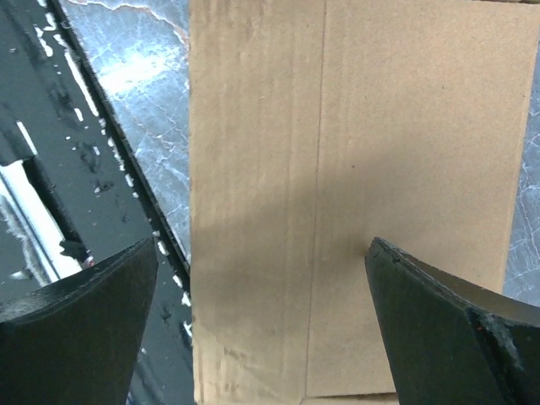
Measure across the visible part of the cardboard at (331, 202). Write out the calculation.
True size ≈ 13.7 cm
Edge pixels: (191, 202), (513, 202)
Size in pixels = 513 - 191 = 322 px
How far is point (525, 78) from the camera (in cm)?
14.6
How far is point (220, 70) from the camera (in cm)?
13.5
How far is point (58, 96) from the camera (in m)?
0.19
